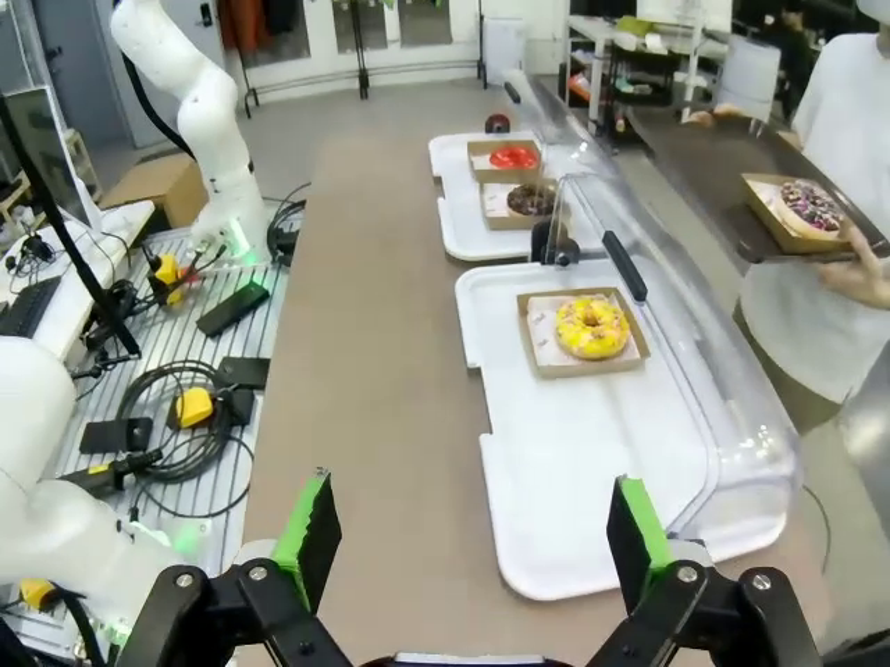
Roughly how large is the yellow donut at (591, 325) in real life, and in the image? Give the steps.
Actual span ≈ 9.3 cm
Opposite edges: (556, 327), (629, 327)
Apparent span = 629 − 556 = 73 px
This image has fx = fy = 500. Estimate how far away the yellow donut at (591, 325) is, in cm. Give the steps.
Distance = focal length × actual span ÷ apparent span = 500 × 9.3 ÷ 73 = 63.7 cm
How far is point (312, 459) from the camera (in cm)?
53.7
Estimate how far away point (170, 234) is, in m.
1.17
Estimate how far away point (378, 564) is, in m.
0.45
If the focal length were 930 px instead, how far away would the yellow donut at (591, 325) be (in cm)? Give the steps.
Distance = focal length × actual span ÷ apparent span = 930 × 9.3 ÷ 73 = 118.5 cm
